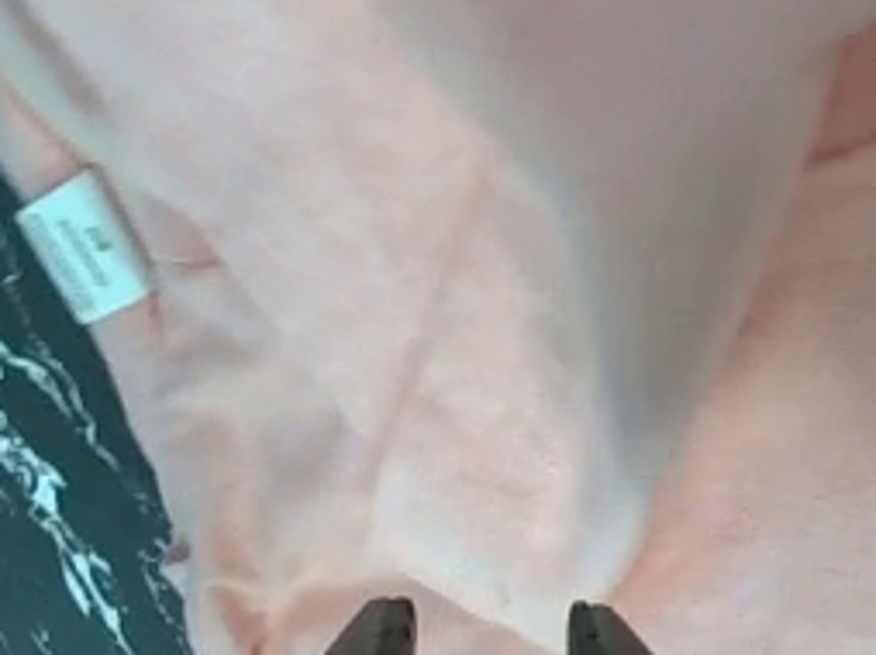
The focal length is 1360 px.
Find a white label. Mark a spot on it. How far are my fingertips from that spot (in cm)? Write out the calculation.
Where the fingertips would meet: pixel (487, 639), depth ≈ 14.9 cm
White label: pixel (84, 243), depth ≈ 25.9 cm
Forward = object depth − fingertip depth = 25.9 − 14.9 = 11.0 cm
Right of the fingertips ≈ -7.9 cm
Down from the fingertips ≈ -6.2 cm
Distance = √(forward² + right² + down²) = √(11.0² + (-7.9)² + (-6.2)²) = 14.9 cm
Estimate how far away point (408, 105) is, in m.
0.190
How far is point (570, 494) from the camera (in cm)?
20.7
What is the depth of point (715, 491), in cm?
19.4
